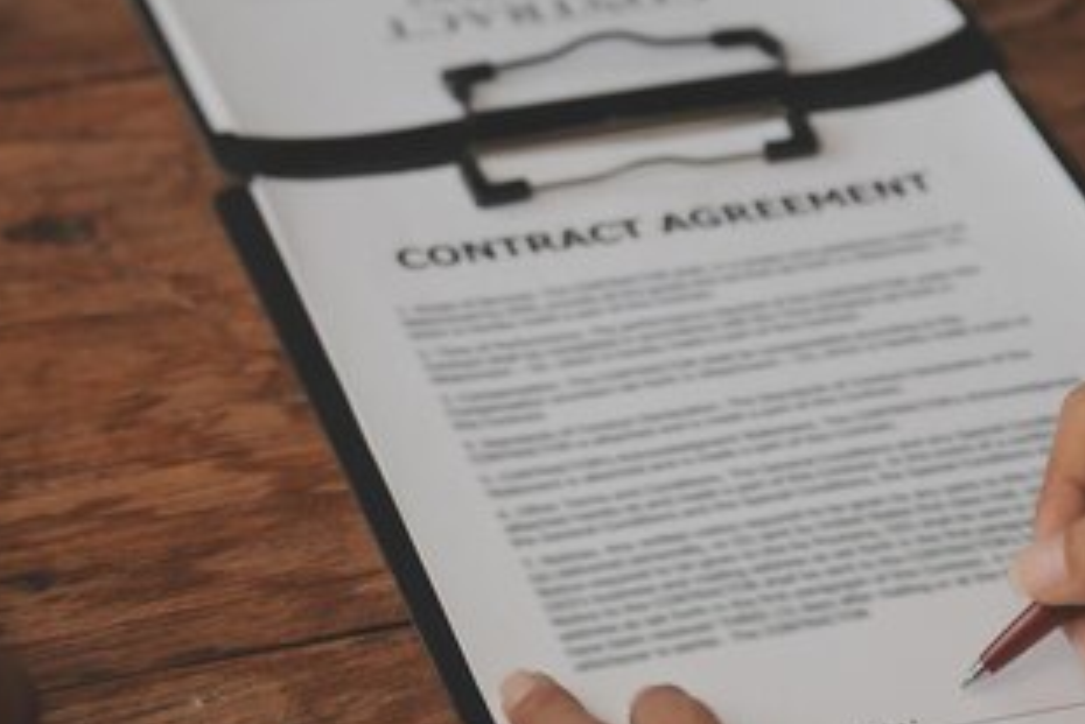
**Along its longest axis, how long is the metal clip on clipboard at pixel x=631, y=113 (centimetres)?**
around 8.1 centimeters

